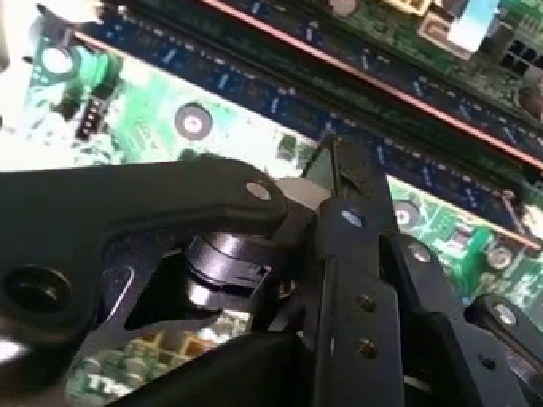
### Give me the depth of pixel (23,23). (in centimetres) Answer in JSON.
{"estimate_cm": 19.9}

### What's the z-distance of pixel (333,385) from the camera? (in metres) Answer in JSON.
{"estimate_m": 0.073}

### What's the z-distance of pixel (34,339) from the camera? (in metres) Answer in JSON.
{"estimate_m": 0.066}

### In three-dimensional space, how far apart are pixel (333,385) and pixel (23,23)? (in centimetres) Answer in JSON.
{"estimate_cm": 16.9}

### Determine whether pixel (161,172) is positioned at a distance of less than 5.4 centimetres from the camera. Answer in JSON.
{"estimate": false}

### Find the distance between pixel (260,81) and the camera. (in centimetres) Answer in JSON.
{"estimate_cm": 17.5}

